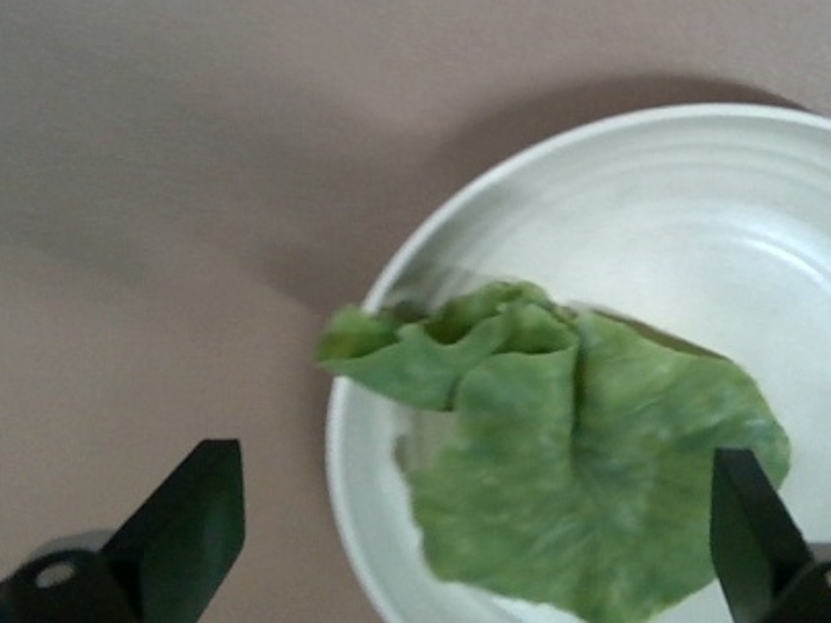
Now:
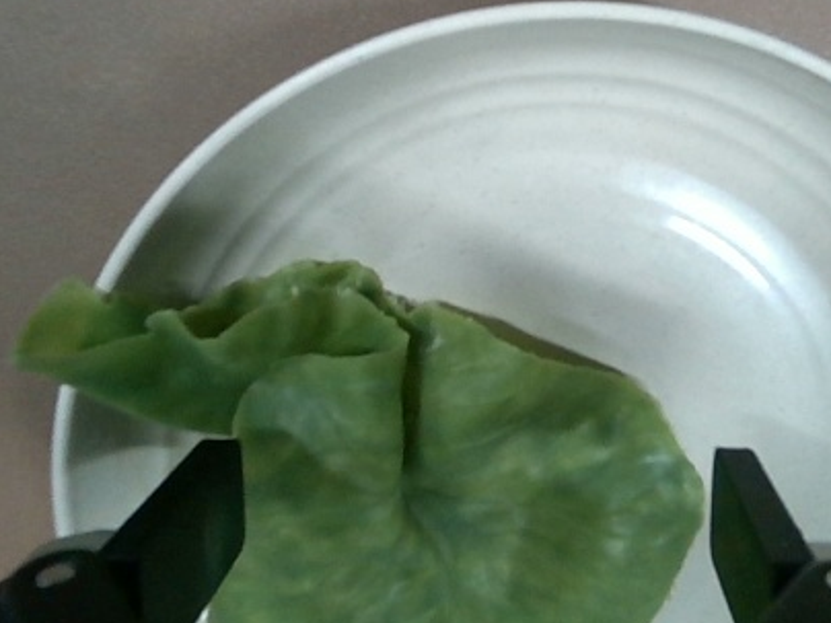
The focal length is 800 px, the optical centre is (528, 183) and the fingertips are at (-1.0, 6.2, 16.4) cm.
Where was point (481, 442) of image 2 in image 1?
[628, 413]
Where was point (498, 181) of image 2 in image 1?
[638, 220]
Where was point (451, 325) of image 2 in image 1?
[606, 328]
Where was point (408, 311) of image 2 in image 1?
[574, 318]
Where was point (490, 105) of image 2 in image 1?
[633, 167]
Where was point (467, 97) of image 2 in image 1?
[616, 162]
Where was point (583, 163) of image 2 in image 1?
[701, 206]
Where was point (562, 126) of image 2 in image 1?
[686, 180]
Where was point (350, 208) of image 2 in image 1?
[531, 242]
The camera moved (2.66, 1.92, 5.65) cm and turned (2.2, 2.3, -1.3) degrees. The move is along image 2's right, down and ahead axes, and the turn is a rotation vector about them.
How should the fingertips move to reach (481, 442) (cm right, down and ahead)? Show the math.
Same point in image 1: (628, 413)
Lens distortion: small
Without the rotation = (628, 413) rotated by (-2.2, -2.3, 1.3) degrees = (591, 447)
Disparity in x = 591 - 481 = 110 px
Pixels from centre = 591 - 528 = 63 px
Depth = (focal length · move right - pixels from centre · move ahead) / disparity = (800 · 2.66 - 63 · 5.65) / 110 = (2128 - 355.95) / 110 = 1772.05 / 110 = 16.1 cm
Right of the camera = (x - centre x) · depth / focal length = (481 - 528) · 16.1 / 800 = -0.9 cm
Down from the camera = (y - centre y) · depth / focal length = (442 - 183) · 16.1 / 800 = 5.2 cm
Offset = (right, down, depth) - fingertips = (-0.9, 5.2, 16.1) - (-1.0, 6.2, 16.4) = (0.1, -1.0, -0.3) cm
If I closed now, would that point be between the fingertips? maybe
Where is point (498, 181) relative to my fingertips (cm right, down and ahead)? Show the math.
Same point in image 1: (638, 220)
Lens distortion: small
Without the rotation = (638, 220) rotated by (-2.2, -2.3, 1.3) degrees = (604, 253)
Disparity in x = 604 - 498 = 106 px
Pixels from centre = 604 - 528 = 76 px
Depth = (focal length · move right - pixels from centre · move ahead) / disparity = (800 · 2.66 - 76 · 5.65) / 106 = (2128 - 429.4) / 106 = 1698.6 / 106 = 16.0 cm
Right of the camera = (x - centre x) · depth / focal length = (498 - 528) · 16.0 / 800 = -0.6 cm
Down from the camera = (y - centre y) · depth / focal length = (181 - 183) · 16.0 / 800 = 0.0 cm
Offset = (right, down, depth) - fingertips = (-0.6, 0.0, 16.0) - (-1.0, 6.2, 16.4) = (0.4, -6.2, -0.4) cm
If I closed now, would that point be between the fingertips? no
